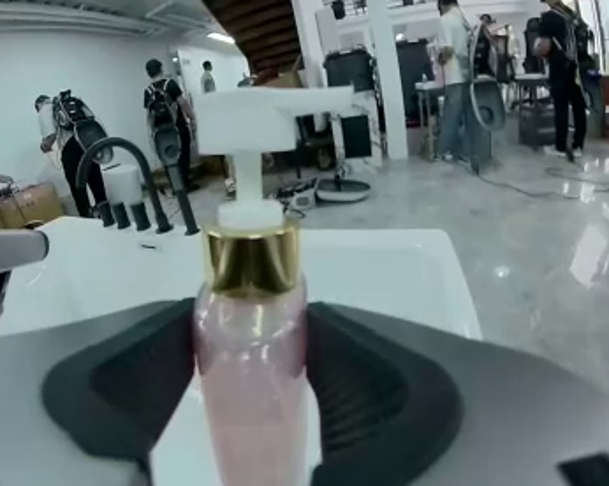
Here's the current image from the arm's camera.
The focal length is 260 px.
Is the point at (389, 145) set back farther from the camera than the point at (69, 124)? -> Yes
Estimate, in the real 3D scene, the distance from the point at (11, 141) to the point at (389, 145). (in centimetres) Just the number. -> 433
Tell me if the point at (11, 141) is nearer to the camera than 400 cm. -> Yes
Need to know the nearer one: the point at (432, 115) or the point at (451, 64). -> point at (451, 64)
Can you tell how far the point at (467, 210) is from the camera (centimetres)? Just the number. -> 174
